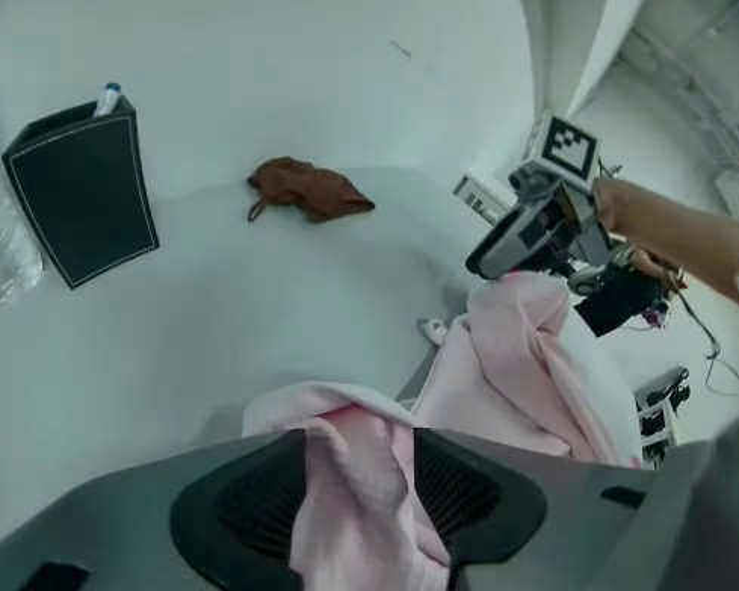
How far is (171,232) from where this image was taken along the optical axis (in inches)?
6.74

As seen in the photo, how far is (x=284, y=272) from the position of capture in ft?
0.646

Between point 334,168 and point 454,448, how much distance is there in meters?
0.442

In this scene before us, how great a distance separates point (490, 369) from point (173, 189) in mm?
394

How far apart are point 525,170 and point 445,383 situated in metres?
0.248

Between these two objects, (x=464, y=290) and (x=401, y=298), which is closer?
(x=401, y=298)

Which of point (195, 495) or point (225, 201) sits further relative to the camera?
point (225, 201)

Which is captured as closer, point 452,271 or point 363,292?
point 363,292

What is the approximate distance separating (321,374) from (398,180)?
0.458 metres

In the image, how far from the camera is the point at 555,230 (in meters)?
0.194

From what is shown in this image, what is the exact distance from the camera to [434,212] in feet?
1.457

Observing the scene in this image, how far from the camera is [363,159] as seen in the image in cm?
43.5

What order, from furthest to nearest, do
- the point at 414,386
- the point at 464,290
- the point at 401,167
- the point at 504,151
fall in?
the point at 504,151 > the point at 401,167 > the point at 464,290 > the point at 414,386

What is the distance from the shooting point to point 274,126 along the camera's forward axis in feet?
0.814

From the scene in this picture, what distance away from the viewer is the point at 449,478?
60 mm

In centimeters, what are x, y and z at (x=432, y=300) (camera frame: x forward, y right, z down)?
(25.8, 7.3, 0.5)

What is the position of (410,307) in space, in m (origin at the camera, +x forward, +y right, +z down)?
(0.234, 0.042, 0.012)

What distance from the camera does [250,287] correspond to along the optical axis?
0.564 ft

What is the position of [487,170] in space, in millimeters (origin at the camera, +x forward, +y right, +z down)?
(1318, 755, -818)

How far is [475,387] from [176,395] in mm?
235

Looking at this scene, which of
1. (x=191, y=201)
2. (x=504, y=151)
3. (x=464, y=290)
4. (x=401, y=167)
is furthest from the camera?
(x=504, y=151)

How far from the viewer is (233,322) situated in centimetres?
14.8

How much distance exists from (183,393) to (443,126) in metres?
0.763
